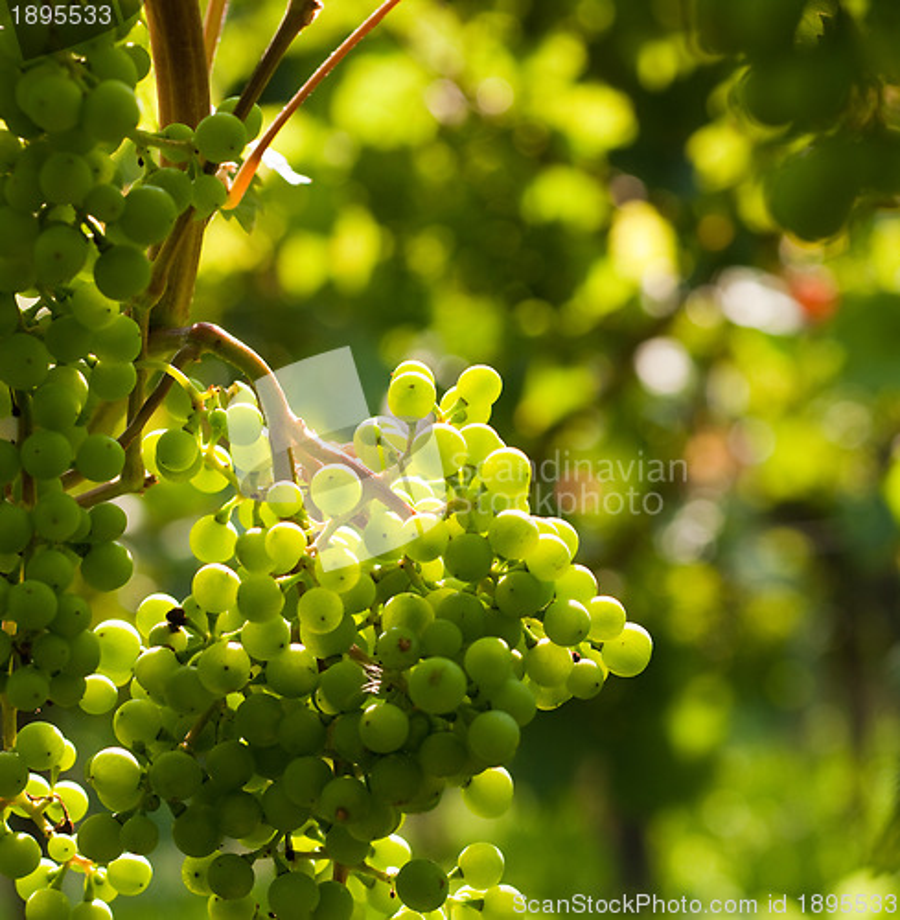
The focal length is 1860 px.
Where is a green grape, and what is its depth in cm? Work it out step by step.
Pixel: (111, 113)
Endpoints: (103, 142), (116, 80)
Size in pixels = sqrt((116 - 103)^2 + (142 - 80)^2) = 63 px
Real size ≈ 1.4 cm
Depth = focal length * real size / size in pixels = 1860 * 1.4 / 63 = 41.3 cm
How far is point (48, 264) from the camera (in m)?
0.417
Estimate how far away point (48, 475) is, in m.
0.433
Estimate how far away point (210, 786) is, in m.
0.440
